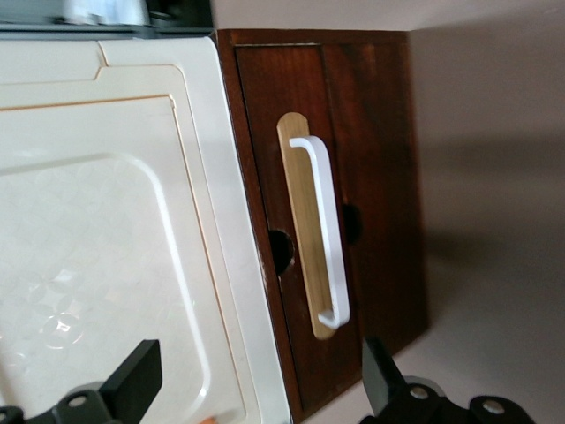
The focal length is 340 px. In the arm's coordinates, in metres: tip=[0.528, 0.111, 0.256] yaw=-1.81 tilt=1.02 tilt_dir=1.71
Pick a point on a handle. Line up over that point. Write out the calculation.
Handle: at (328, 232)
Where the gripper would land: (521, 197)
Offset right in the image ≈ -0.072 m
Offset up in the image ≈ -0.018 m
Image right, in the arm's axes = (cos(yaw), sin(yaw)) = (cos(-1.81), sin(-1.81)) = (-0.237, -0.972)
Image up, in the arm's axes = (-sin(yaw), cos(yaw)) = (0.972, -0.237)
Move = offset right × image right + offset up × image up = -0.072 × (-0.237, -0.972) + (-0.018) × (0.972, -0.237) = (0.000, 0.074) m
Goal = tip + move = (0.528, 0.111) + (0.000, 0.074) = (0.528, 0.185) m
Distance to move = √(0.000² + 0.074²) = 0.074 m
Lined up before the move (within 0.02 m)? 0.074 ≥ 0.02, so no
